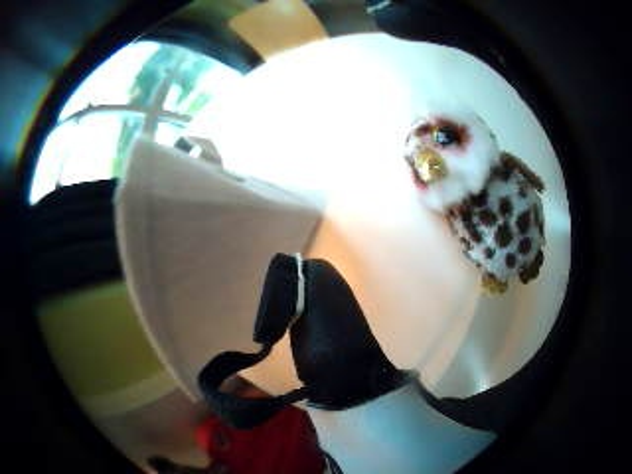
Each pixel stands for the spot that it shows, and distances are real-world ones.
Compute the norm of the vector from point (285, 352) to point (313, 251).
203 millimetres
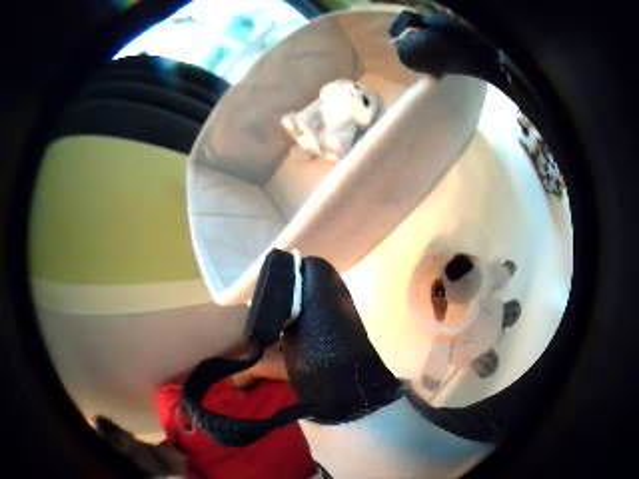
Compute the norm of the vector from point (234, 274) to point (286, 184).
191 millimetres
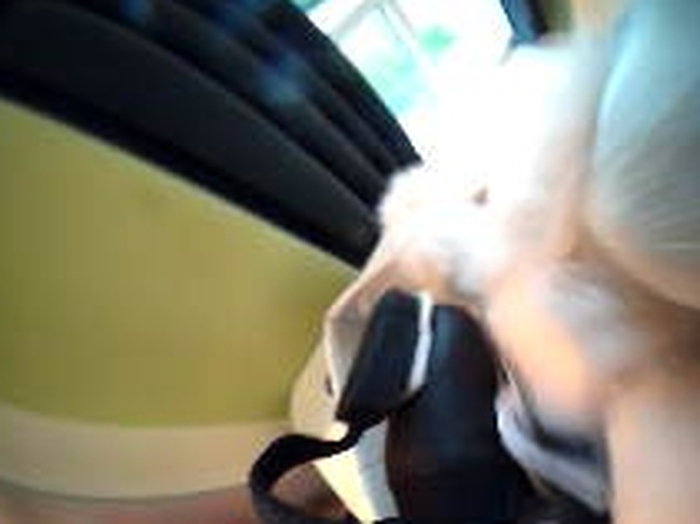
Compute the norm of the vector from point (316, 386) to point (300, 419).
77 millimetres
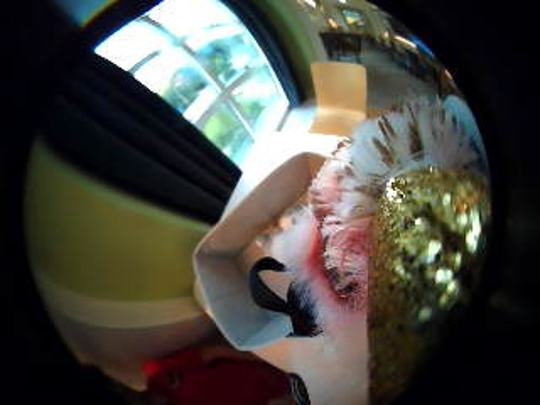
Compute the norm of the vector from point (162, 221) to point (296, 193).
417 millimetres
